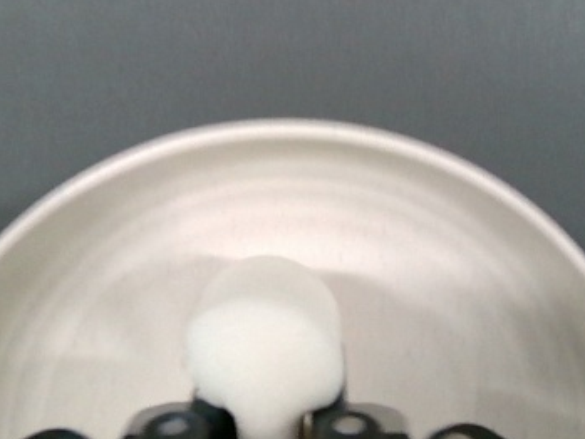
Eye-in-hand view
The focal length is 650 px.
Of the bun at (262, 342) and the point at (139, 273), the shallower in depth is the bun at (262, 342).
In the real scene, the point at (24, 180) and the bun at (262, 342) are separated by 9 cm, point to point.
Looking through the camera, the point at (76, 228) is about 17 cm away.
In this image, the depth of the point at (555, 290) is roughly 17 cm.
